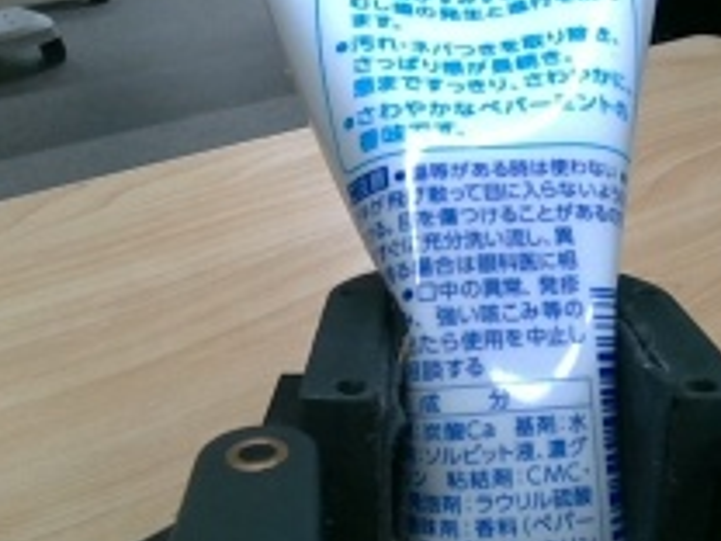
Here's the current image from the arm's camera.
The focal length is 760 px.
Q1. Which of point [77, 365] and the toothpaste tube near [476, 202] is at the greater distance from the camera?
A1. Point [77, 365], it's more distant.

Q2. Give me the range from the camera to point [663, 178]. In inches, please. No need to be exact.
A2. Maybe 15 inches.

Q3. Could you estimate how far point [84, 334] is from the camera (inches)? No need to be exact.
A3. It's about 11 inches away.

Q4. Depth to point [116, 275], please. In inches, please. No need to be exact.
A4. Roughly 12 inches.

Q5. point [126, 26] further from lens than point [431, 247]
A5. yes

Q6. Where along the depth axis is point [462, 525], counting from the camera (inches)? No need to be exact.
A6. 3 inches, roughly.

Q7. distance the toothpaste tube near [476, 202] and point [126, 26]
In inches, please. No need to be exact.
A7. Approximately 72 inches.

